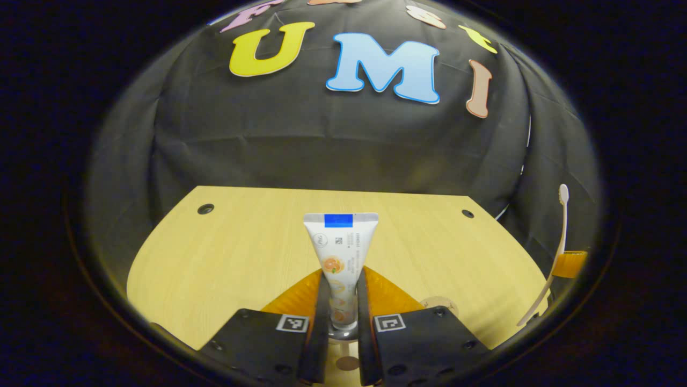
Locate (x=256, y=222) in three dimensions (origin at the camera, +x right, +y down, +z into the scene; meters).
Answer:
(-0.213, 0.065, 0.382)

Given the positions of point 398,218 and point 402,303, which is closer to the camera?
point 402,303

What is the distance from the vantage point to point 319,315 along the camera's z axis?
0.074 meters

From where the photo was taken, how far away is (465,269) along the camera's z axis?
299 millimetres

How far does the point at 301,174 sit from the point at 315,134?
0.533 feet

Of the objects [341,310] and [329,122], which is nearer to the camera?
[341,310]

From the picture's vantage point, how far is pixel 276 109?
441mm

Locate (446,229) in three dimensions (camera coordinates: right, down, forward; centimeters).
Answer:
(30.6, 10.1, 43.6)

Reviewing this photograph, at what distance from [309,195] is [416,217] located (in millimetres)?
342

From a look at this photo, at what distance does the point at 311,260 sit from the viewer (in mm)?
309

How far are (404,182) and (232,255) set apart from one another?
23.56 inches

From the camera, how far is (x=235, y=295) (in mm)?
202

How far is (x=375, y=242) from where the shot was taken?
0.374 meters

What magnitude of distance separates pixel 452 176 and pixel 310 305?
2.344 feet

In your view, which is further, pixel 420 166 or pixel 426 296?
pixel 420 166

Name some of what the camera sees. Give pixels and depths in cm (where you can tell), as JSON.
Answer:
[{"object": "toothbrush", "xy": [564, 194]}, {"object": "round pale disc", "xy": [440, 302], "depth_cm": 22.5}, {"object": "desktop", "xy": [226, 252], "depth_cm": 28.0}, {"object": "white toothpaste tube", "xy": [340, 252], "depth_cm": 10.2}]

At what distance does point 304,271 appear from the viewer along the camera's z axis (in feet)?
0.929

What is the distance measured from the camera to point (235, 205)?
431 mm
